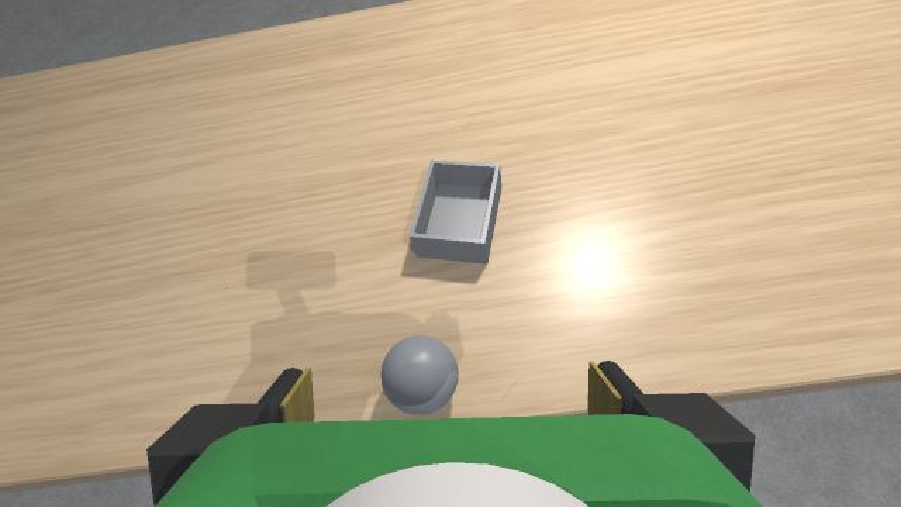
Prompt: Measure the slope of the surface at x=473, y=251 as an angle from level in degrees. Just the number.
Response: 90

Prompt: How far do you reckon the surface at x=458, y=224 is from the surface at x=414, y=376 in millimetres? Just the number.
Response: 168

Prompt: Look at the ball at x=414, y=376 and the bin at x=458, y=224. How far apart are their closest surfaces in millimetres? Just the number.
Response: 86

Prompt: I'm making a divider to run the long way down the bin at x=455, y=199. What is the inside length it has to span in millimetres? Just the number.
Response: 79

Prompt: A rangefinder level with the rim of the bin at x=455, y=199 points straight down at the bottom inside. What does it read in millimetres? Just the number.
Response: 31

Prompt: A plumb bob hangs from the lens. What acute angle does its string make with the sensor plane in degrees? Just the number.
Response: 57

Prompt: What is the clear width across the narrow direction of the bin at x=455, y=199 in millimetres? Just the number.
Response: 58

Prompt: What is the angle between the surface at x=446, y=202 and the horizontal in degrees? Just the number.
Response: 0

